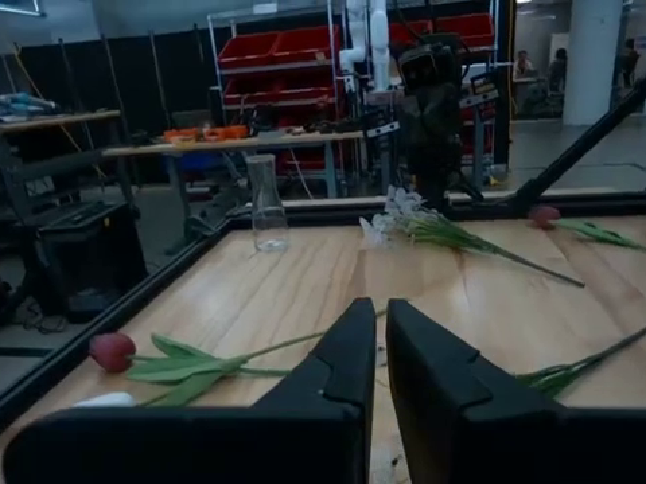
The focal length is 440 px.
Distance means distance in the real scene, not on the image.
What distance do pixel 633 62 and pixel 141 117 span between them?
528.8 centimetres

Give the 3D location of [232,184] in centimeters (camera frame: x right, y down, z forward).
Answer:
(-85.4, -54.0, 417.6)

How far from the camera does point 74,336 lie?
464 millimetres

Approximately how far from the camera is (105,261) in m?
2.352

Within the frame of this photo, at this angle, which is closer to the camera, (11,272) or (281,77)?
(11,272)

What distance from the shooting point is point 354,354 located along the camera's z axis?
0.074 meters

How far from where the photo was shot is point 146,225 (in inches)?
154.17

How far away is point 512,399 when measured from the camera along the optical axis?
5.8cm

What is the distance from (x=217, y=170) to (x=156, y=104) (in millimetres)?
927

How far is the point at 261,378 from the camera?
0.389 m

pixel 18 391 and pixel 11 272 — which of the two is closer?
pixel 18 391

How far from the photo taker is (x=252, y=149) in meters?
3.185

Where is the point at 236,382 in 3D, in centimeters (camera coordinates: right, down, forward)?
(-7.6, 12.4, 38.6)

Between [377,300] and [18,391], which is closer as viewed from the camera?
[18,391]

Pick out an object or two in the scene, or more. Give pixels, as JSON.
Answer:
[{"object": "clear vase", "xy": [268, 203]}]

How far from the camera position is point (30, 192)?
3506 mm

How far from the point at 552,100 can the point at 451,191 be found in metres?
4.852

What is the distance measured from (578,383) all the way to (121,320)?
0.469 metres
